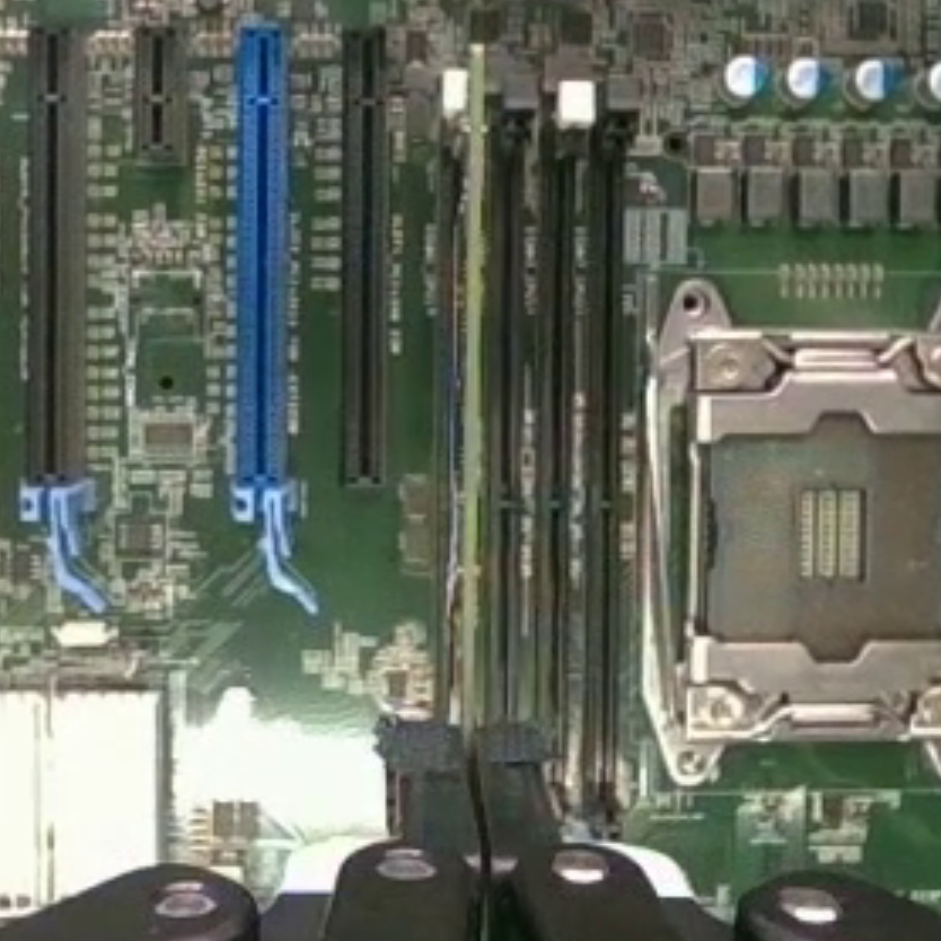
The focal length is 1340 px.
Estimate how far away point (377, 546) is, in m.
0.273
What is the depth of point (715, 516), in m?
0.272
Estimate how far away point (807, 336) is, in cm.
27.2
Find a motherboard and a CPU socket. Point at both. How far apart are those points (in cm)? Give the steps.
Motherboard: at (319, 292), depth ≈ 27.2 cm
CPU socket: at (830, 553), depth ≈ 27.3 cm
Gap in the image plane ≈ 11.7 cm
Depth gap = 27.3 - 27.2 = 0.1 cm
Total distance = sqrt(gap in the image plane^2 + depth gap^2) = sqrt(11.7^2 + 0.1^2) = 11.7 cm
